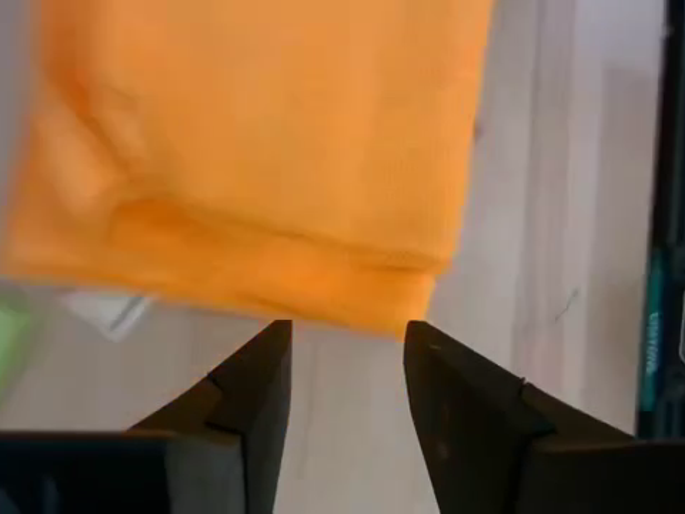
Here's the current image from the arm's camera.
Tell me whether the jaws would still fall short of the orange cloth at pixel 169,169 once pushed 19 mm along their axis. yes
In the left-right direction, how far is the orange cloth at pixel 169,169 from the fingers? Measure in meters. left by 0.050 m
